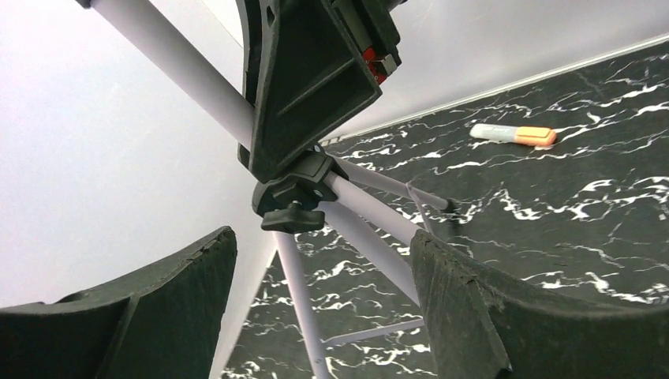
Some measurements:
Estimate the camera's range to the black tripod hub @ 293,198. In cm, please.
about 19 centimeters
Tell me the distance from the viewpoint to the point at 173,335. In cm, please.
about 9 centimeters
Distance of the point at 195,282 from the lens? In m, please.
about 0.10 meters
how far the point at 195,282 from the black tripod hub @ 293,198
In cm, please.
about 10 centimeters
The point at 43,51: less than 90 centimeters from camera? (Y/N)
Y
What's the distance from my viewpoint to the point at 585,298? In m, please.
about 0.31 meters
